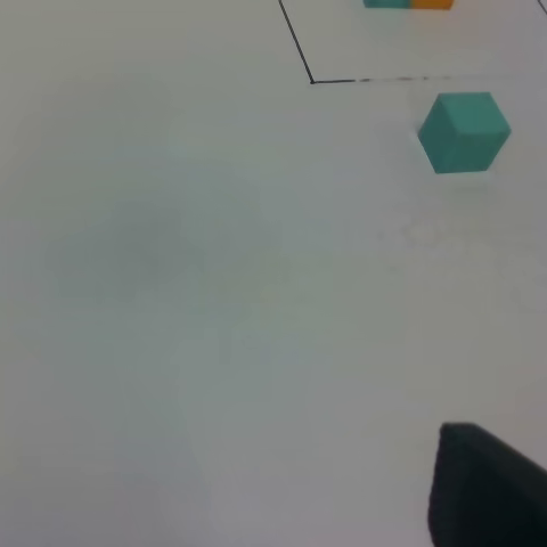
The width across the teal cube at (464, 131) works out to 6 centimetres.
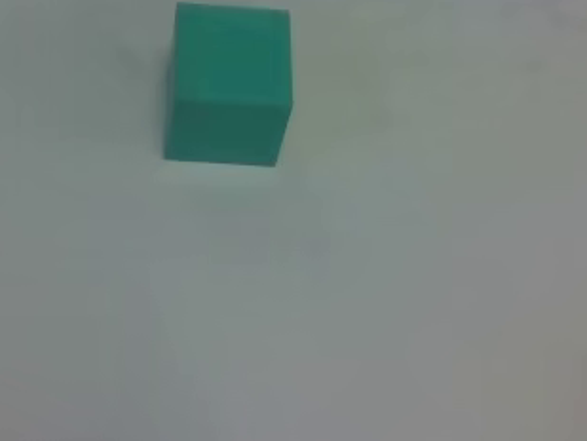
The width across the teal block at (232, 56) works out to 4 centimetres.
